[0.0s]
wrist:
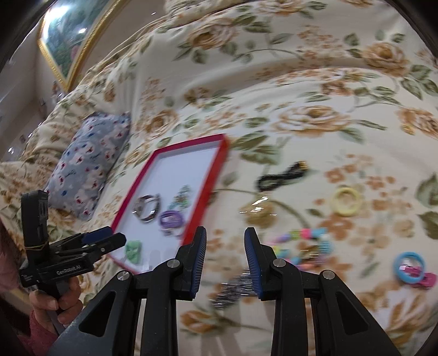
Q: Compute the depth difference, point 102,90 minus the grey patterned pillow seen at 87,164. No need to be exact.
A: ~11 cm
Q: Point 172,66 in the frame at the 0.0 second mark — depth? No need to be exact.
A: ~48 cm
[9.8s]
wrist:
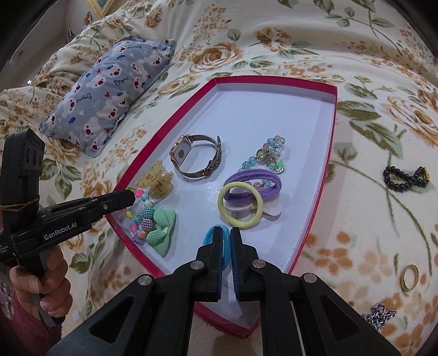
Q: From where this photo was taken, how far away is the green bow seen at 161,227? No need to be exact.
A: ~15 cm
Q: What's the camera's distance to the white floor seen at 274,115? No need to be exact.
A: ~20 cm
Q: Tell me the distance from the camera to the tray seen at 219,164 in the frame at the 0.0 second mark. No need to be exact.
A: ~30 cm
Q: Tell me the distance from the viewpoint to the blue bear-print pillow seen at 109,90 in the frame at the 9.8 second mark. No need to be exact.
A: ~40 cm
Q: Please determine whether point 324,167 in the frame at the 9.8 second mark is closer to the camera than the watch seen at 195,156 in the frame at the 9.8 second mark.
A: yes
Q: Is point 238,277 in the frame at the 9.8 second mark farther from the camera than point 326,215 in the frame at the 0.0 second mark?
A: no
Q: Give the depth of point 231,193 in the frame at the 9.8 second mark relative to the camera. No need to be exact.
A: ~14 cm
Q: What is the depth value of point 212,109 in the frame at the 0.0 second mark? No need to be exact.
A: ~50 cm
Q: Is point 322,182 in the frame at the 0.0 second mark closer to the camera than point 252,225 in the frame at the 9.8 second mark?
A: no
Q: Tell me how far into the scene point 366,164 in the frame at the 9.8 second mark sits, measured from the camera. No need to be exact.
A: ~13 cm
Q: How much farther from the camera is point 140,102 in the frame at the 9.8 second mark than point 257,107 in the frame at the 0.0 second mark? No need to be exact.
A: 11 cm
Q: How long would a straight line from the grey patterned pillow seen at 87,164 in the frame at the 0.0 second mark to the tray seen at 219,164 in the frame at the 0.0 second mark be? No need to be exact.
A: ~61 cm
